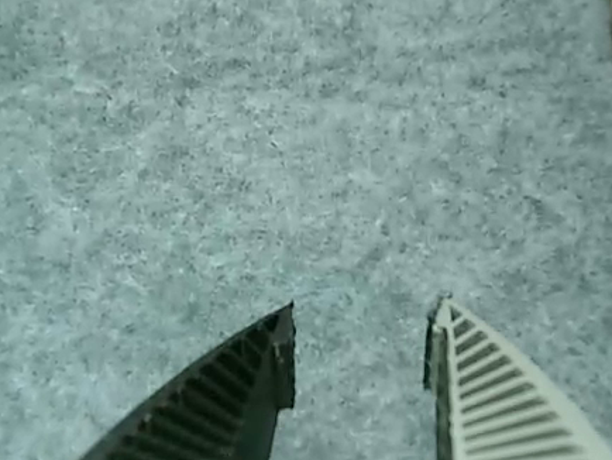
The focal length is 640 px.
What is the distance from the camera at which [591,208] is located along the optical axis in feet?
0.421

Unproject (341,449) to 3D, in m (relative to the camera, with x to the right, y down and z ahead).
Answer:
(0.007, 0.045, 0.131)

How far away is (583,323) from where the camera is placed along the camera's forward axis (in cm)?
12.7

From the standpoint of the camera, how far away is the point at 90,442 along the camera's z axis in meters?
0.140

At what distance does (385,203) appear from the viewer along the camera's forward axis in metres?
0.134

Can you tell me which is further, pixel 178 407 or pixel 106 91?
pixel 106 91

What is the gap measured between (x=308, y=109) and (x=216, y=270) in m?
0.040

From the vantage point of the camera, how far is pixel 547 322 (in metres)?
0.128

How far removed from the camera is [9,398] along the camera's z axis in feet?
0.471

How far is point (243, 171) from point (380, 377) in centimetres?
5.3

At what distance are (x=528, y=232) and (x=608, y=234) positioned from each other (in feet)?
0.052

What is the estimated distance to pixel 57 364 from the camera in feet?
0.468

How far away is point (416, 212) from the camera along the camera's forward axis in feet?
0.437

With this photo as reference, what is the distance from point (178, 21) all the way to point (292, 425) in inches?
3.58

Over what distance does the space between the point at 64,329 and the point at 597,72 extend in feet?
0.415

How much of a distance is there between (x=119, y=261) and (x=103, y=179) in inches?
0.73

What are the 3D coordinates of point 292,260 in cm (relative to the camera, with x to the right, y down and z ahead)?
(-0.3, 0.6, 13.6)

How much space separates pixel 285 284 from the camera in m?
0.136

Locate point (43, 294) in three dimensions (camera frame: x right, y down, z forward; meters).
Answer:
(-0.058, 0.014, 0.145)
